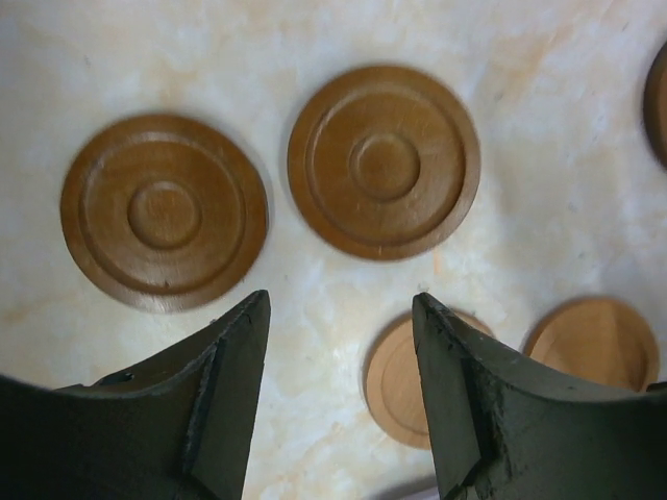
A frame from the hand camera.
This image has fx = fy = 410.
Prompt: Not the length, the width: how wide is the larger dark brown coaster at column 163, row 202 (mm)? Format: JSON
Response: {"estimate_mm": 108}

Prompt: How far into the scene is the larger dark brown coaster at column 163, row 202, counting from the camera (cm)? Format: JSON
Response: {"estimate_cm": 22.5}

